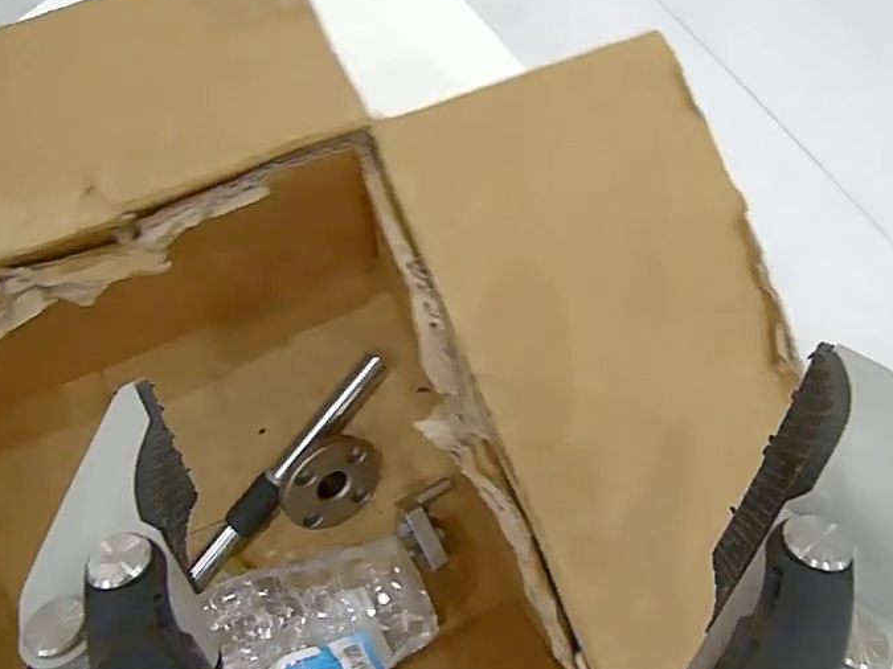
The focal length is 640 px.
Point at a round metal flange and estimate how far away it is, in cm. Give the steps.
Position in the image: (332, 479)
Endpoints: (293, 520), (369, 444)
Size in the image = √((369 - 293)² + (520 - 444)²) = 107 px
Physical size ≈ 5.7 cm
Distance from the camera = focal length × physical size / size in the image = 640 × 5.7 / 107 = 34.1 cm
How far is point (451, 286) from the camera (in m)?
0.23
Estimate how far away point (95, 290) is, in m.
0.24
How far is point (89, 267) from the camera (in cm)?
23.2
